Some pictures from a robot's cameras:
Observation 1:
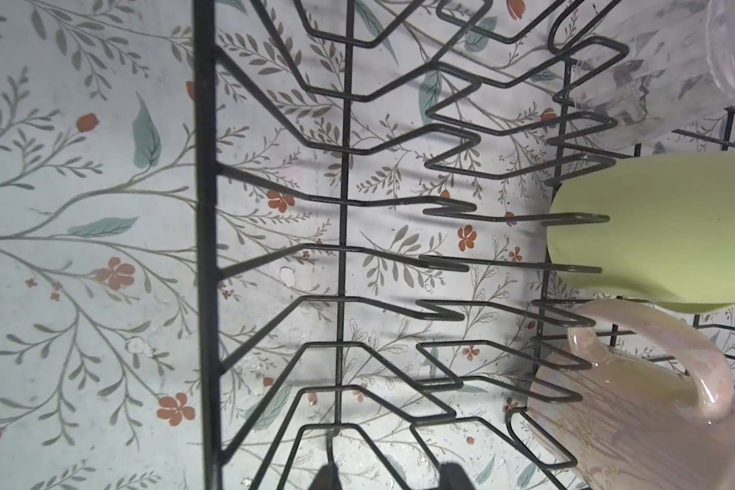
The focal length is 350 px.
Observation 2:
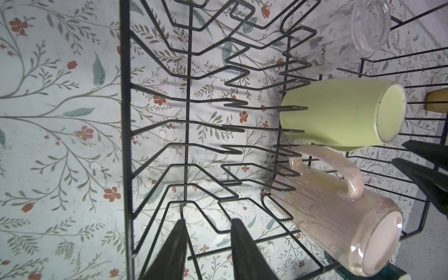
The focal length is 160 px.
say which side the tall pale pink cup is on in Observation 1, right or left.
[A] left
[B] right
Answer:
B
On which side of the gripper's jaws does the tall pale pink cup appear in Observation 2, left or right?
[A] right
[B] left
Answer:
A
